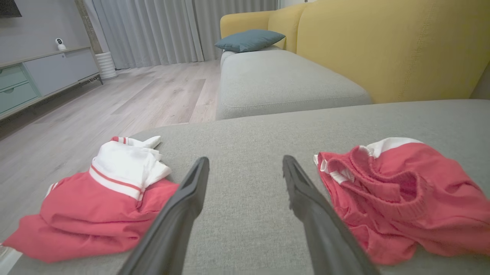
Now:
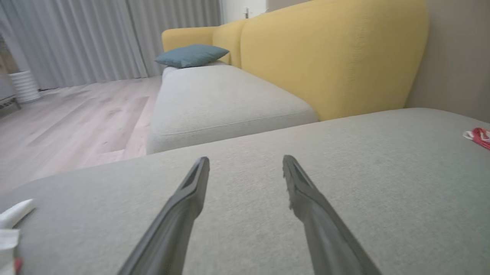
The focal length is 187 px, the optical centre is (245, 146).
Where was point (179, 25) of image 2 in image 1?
[236, 10]
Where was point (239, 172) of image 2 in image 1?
[302, 132]
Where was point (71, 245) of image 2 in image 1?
[195, 160]
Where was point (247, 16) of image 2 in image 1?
[306, 0]
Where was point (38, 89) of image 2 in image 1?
[115, 68]
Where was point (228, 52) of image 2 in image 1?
[284, 37]
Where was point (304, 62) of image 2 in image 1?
[364, 48]
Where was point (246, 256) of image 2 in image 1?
[311, 175]
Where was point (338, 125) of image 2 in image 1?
[392, 106]
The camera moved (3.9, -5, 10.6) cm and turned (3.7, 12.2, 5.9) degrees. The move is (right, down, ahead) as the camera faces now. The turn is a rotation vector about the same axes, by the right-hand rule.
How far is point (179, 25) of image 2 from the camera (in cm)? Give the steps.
Match in image 1: (236, 10)
Lens distortion: small
Without the rotation = (236, 10) rotated by (-3.7, -12.2, -5.9) degrees = (183, 26)
Shift in x = 183 - 179 = 4 px, too small to triangulate
Depth ≈ 310.0 cm
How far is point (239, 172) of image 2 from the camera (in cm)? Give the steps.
Match in image 1: (302, 132)
Lens distortion: small
Without the rotation = (302, 132) rotated by (-3.7, -12.2, -5.9) degrees = (259, 141)
Shift in y = 141 - 172 = -31 px
Pixels from centre = 141 - 146 = -5 px
Depth = (focal length * move down - pixels from centre * move ahead) / shift = (187 * (-5) - (-5) * 10.6) / (-31) = (-935 - (-53)) / (-31) = -882 / (-31) = 28.5 cm
